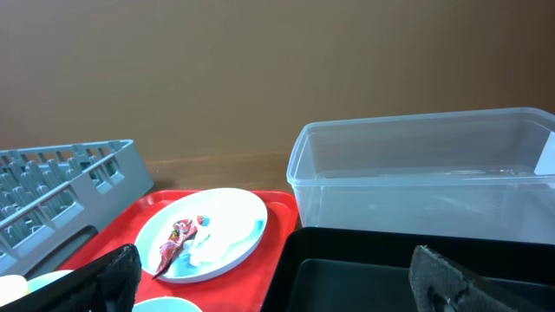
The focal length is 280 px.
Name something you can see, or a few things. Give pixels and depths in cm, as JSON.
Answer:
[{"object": "plate", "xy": [235, 217], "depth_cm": 42.0}]

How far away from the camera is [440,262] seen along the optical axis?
0.258 ft

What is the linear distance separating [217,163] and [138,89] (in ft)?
0.80

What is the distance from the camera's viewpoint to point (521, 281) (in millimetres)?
268

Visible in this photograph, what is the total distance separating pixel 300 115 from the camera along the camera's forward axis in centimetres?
60.0

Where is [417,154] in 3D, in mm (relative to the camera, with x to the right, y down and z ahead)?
(217, -1, 425)

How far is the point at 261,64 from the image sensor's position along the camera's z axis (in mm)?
563

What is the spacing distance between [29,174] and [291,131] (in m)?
0.55

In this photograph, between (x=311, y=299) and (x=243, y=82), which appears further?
(x=243, y=82)

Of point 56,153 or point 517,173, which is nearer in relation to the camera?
point 517,173

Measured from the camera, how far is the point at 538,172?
1.198 feet

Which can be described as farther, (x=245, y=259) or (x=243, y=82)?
(x=243, y=82)

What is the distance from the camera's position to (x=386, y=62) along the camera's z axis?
20.80 inches

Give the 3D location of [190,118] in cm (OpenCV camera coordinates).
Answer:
(-19.2, -8.4, 64.0)

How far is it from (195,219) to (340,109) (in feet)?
1.17

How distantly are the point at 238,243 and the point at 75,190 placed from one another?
260 millimetres

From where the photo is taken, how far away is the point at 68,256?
39.4cm

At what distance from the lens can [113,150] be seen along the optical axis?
559mm
